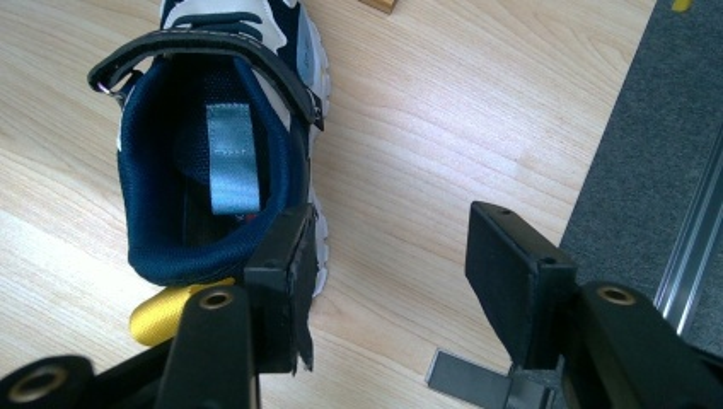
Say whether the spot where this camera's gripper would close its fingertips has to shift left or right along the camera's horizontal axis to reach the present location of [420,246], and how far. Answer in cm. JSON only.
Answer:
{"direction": "right", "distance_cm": 2.7}

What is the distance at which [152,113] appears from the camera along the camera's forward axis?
0.487 ft

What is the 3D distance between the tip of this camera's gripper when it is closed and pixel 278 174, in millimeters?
59

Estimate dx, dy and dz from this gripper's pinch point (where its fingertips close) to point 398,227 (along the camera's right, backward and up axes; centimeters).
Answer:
(1.4, -11.2, -0.8)

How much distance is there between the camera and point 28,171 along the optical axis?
0.223 meters

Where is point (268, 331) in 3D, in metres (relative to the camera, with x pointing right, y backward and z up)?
(-0.018, -0.073, -0.025)

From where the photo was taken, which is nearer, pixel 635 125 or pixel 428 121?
pixel 428 121

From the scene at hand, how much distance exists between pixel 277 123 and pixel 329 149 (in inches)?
3.64

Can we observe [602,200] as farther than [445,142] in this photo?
Yes

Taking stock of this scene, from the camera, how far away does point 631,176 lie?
899 millimetres

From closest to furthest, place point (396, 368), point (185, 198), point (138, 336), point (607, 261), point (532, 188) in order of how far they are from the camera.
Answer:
point (138, 336) < point (185, 198) < point (396, 368) < point (532, 188) < point (607, 261)

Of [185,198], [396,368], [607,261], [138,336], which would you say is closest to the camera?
[138,336]

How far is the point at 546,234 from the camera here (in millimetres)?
226

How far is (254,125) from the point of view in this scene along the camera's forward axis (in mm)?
177

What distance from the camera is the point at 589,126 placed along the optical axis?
0.786ft

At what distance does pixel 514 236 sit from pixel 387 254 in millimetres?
141

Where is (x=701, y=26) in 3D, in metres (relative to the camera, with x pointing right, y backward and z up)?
(0.897, -0.974, 0.469)

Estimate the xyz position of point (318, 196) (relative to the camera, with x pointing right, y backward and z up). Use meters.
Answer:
(-0.026, -0.226, 0.004)

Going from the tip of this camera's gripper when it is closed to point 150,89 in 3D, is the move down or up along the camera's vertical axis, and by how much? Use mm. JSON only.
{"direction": "up", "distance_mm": 51}

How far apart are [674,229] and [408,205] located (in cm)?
97.5

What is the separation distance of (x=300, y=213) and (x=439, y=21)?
0.681 feet

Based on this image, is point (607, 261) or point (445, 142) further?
point (607, 261)

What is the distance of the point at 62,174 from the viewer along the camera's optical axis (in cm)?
22.3

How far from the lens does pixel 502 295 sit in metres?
0.085

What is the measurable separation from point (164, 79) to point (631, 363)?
0.556 ft

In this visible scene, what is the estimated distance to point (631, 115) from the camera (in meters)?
0.927

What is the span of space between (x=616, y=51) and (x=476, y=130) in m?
0.115
